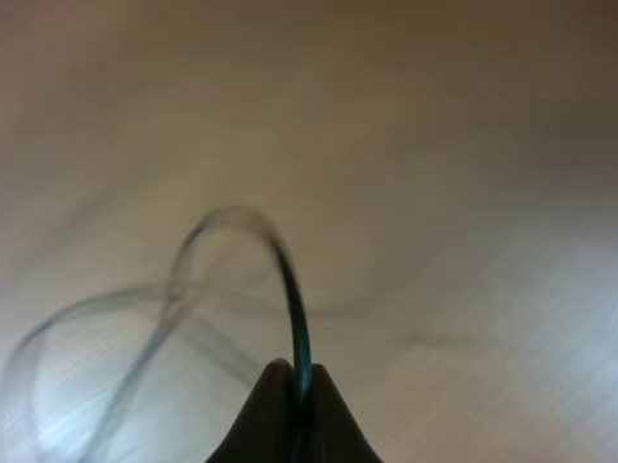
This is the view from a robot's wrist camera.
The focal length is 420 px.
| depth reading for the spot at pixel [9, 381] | 28 cm |
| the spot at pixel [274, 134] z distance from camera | 28 cm |
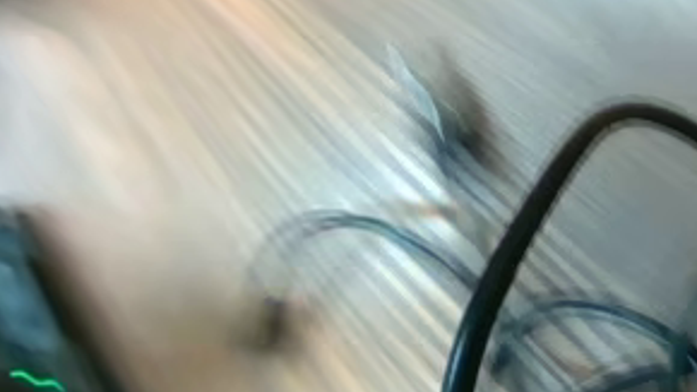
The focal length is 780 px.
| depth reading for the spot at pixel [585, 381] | 20 cm |
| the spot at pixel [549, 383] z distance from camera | 21 cm |
